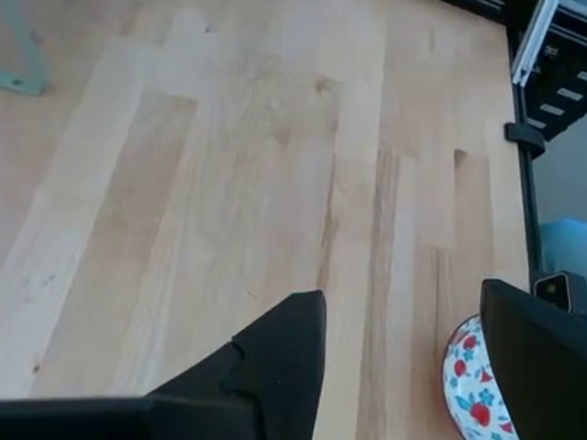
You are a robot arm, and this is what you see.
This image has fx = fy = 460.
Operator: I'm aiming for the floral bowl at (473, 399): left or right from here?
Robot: right
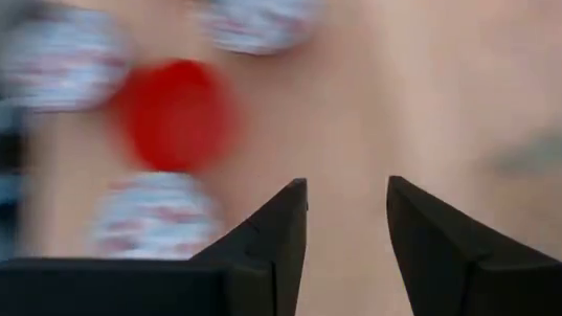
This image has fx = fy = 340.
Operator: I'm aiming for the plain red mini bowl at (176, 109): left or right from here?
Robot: left
